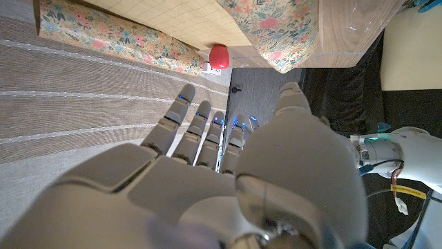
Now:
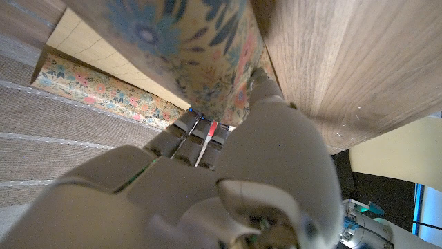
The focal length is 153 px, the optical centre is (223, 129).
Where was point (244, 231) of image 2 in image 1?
moved
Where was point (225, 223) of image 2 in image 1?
moved
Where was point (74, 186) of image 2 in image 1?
on the gripper
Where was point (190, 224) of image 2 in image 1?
moved
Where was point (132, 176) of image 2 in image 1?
on the gripper
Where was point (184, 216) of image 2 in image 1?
moved
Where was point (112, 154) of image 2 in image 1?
on the gripper
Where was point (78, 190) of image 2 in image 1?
on the gripper
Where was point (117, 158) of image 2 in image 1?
on the gripper
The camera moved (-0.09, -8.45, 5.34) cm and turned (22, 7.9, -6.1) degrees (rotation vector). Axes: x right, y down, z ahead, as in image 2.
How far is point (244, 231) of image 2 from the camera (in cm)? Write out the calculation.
Match in image 1: it moved, so can't triangulate
Depth ≈ 5.3 cm
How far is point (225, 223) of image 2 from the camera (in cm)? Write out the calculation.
Match in image 1: it moved, so can't triangulate
Depth ≈ 5.4 cm
